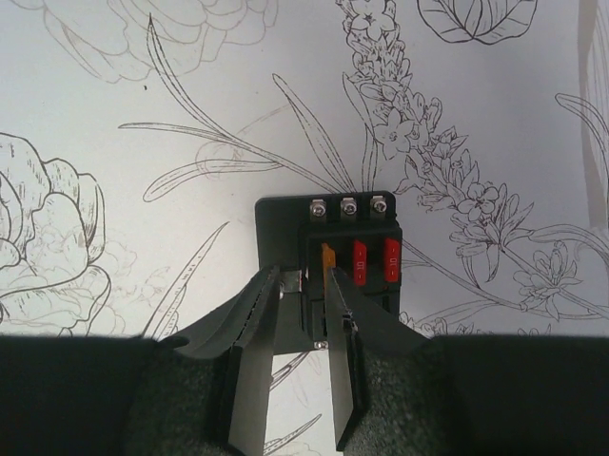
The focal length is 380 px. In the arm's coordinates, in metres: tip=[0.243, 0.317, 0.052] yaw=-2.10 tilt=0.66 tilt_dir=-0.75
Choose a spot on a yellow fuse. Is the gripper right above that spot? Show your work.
Yellow fuse: pixel (328, 256)
Going straight down, the gripper lands at: (283, 247)
Offset right in the picture ≈ 0.019 m
Offset up in the picture ≈ 0.001 m
Picture right, in the arm's axes = (cos(yaw), sin(yaw)) = (cos(-2.10), sin(-2.10)) = (-0.505, -0.863)
Picture up, in the arm's axes = (-sin(yaw), cos(yaw)) = (0.863, -0.505)
Move = offset right × picture right + offset up × picture up = 0.019 × (-0.505, -0.863) + 0.001 × (0.863, -0.505) = (-0.009, -0.017) m
Goal = tip + move = (0.243, 0.317) + (-0.009, -0.017) = (0.234, 0.300) m
Length of the move = √((-0.009)² + (-0.017)²) = 0.019 m
Lined up (within 0.02 m)? 0.019 < 0.02, so yes
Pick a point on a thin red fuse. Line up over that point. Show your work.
Thin red fuse: pixel (392, 246)
Going straight down, the gripper lands at: (283, 247)
Offset right in the picture ≈ 0.049 m
Offset up in the picture ≈ 0.004 m
Picture right, in the arm's axes = (cos(yaw), sin(yaw)) = (cos(-2.10), sin(-2.10)) = (-0.505, -0.863)
Picture up, in the arm's axes = (-sin(yaw), cos(yaw)) = (0.863, -0.505)
Move = offset right × picture right + offset up × picture up = 0.049 × (-0.505, -0.863) + 0.004 × (0.863, -0.505) = (-0.021, -0.044) m
Goal = tip + move = (0.243, 0.317) + (-0.021, -0.044) = (0.222, 0.273) m
Length of the move = √((-0.021)² + (-0.044)²) = 0.049 m
Lined up already (within 0.02 m)? 0.049 ≥ 0.02, so no
